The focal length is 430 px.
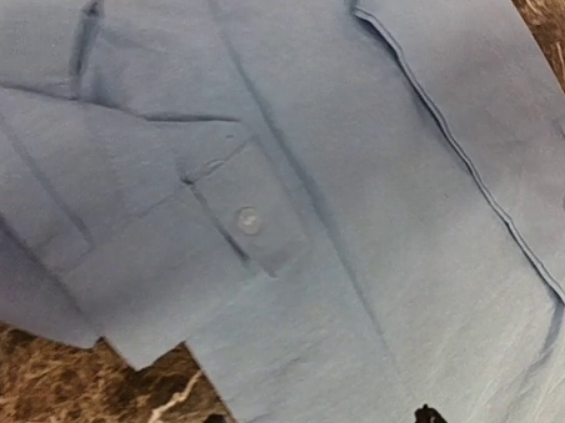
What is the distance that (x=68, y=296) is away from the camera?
0.537 ft

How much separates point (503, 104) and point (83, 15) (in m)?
0.275

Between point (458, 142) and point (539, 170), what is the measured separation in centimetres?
8.7

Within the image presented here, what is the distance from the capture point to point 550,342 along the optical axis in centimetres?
26.4

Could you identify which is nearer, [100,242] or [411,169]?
[100,242]

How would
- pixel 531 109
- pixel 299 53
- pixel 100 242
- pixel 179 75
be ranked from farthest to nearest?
pixel 531 109 → pixel 299 53 → pixel 179 75 → pixel 100 242

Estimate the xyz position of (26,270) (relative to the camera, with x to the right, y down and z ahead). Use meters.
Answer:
(-0.108, 0.025, 0.159)

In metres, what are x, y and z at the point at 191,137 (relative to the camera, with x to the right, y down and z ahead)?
(-0.040, -0.033, 0.186)

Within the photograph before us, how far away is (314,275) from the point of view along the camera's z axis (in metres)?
0.212

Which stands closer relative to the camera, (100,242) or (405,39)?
(100,242)

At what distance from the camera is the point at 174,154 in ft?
0.584

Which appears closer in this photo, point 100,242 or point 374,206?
point 100,242

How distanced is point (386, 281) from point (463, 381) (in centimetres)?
8.7

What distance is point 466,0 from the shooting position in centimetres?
27.7

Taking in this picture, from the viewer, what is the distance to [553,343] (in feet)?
0.869

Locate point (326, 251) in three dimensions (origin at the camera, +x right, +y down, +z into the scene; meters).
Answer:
(0.022, 0.020, 0.215)

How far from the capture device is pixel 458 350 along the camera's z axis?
0.236 meters

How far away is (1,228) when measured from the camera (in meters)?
0.158

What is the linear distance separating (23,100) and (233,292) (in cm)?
12.0

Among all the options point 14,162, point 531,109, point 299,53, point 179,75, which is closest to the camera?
point 14,162

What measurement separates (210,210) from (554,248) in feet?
0.825

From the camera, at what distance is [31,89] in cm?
13.6

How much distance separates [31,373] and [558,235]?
13.64 inches
